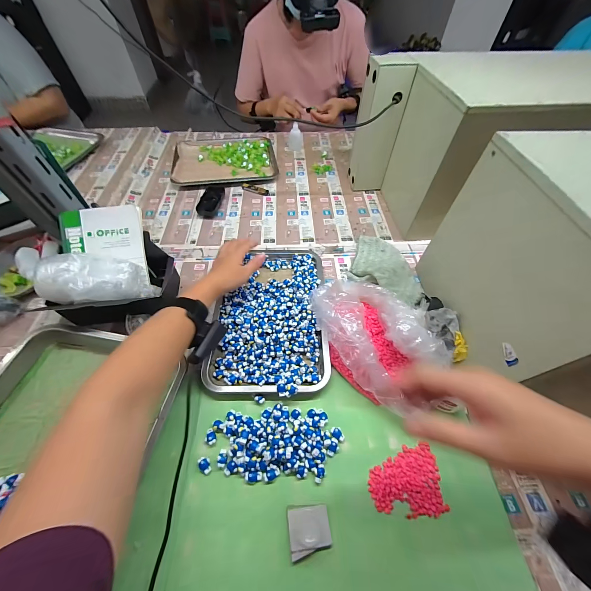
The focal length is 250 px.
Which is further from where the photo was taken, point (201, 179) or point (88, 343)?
point (201, 179)

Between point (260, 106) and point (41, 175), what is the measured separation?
81.6 centimetres

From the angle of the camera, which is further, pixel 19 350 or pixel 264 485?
pixel 19 350

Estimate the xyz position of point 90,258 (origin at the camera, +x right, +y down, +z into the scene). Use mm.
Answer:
(-339, -61, 420)

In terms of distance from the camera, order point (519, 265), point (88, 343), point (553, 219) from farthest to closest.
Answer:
point (88, 343) > point (519, 265) > point (553, 219)

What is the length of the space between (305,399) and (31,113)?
1428 millimetres

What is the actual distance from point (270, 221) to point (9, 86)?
110.3 cm

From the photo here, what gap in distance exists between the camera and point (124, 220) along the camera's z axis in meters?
0.476

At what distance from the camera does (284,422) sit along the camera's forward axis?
37.5 centimetres

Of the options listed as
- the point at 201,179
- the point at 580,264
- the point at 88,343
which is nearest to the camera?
the point at 580,264

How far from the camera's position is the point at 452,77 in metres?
0.626

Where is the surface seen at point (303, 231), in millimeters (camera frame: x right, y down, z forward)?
(20, -161, 642)

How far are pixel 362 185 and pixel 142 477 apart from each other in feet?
2.583

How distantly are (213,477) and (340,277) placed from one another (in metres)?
0.417

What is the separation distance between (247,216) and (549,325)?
619 millimetres

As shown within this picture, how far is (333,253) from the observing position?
59.7 centimetres

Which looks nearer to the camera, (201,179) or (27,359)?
(27,359)

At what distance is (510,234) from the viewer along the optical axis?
1.087 ft

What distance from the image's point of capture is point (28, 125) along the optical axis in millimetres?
963

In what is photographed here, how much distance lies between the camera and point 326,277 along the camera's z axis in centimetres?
55.6

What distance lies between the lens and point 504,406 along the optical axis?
0.570 ft

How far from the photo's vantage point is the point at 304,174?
791 millimetres

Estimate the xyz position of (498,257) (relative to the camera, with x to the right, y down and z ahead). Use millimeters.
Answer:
(280, -53, 350)
